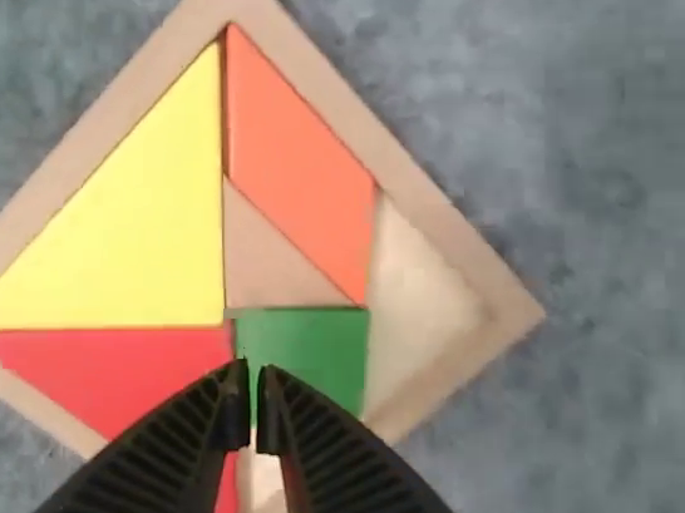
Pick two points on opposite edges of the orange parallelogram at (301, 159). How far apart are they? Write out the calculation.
Real span: about 2.7 cm
Endpoints: (253, 204), (333, 131)
Apparent span = sqrt((333 - 253)^2 + (204 - 131)^2) = 108 px
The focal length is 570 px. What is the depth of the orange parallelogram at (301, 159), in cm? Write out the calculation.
Depth = focal length * real span / apparent span = 570 * 2.7 / 108 = 14.2 cm
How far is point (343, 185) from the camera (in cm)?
14.8
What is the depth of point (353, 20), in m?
0.147
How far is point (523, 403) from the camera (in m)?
0.187
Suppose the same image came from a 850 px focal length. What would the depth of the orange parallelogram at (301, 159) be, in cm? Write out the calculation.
Depth = focal length * real span / apparent span = 850 * 2.7 / 108 = 21.2 cm
